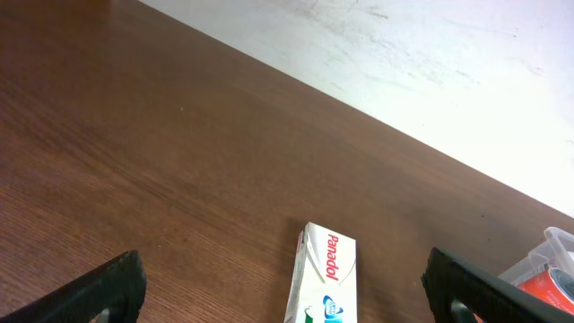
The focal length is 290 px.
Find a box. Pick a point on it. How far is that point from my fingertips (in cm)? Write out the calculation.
Where the fingertips would meet: pixel (285, 265), depth ≈ 9.5 cm
Box: pixel (321, 301), depth ≈ 22.3 cm
Ahead = object depth − fingertip depth = 22.3 − 9.5 = 12.8 cm
Right of the fingertips ≈ 2.7 cm
Down from the fingertips ≈ 7.4 cm
Distance = √(ahead² + right² + down²) = √(12.8² + 2.7² + 7.4²) = 15.0 cm
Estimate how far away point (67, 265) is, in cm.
20.5
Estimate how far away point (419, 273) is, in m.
0.32
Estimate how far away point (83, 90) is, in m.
0.35
